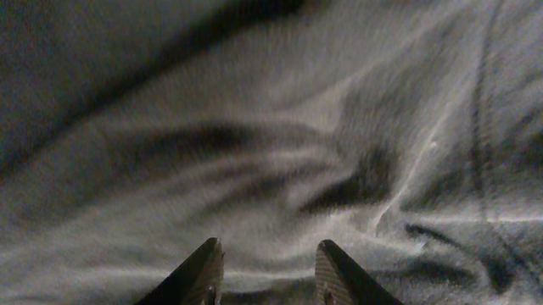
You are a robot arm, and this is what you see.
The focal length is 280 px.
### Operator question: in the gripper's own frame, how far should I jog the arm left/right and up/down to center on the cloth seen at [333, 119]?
You'd move 0.9in to the right and 1.5in up.

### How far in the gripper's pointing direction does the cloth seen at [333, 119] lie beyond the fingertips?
The cloth seen at [333, 119]: 1.0in.

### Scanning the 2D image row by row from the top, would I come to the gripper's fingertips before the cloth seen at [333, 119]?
No.

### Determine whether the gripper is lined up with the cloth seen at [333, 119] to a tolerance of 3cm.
No

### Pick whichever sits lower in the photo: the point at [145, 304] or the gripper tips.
In the photo, the point at [145, 304] appears lower than the gripper tips.

